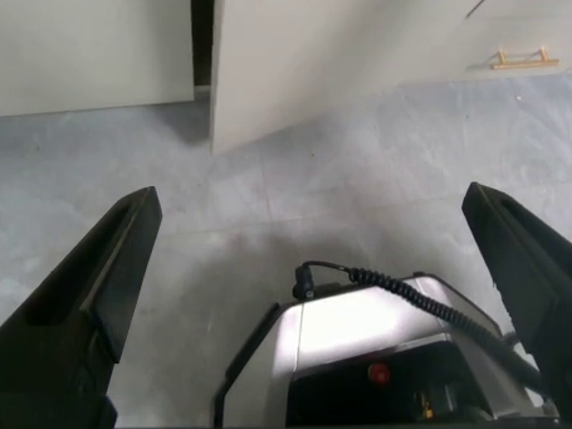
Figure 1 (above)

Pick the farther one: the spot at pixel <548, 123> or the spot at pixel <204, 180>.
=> The spot at pixel <548, 123>.
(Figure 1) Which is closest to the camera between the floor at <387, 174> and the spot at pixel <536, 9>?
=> The spot at pixel <536, 9>.
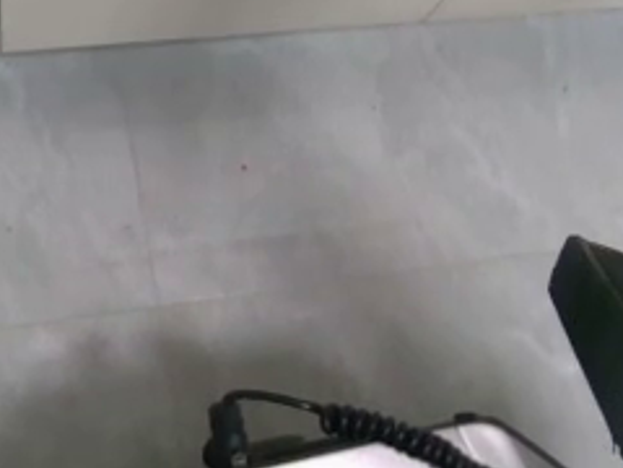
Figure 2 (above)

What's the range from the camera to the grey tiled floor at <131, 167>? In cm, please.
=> About 81.5 cm.
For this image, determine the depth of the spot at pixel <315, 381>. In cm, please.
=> About 83.9 cm.
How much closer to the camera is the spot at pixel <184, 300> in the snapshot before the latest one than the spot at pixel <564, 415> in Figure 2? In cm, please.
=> 16.3 cm.
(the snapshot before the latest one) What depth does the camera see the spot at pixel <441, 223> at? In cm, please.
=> About 89.5 cm.
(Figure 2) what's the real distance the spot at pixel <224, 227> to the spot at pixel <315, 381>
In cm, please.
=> About 17.6 cm.
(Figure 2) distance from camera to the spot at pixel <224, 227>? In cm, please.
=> About 83.4 cm.
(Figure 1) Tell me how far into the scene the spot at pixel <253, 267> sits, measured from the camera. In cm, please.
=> About 79.8 cm.
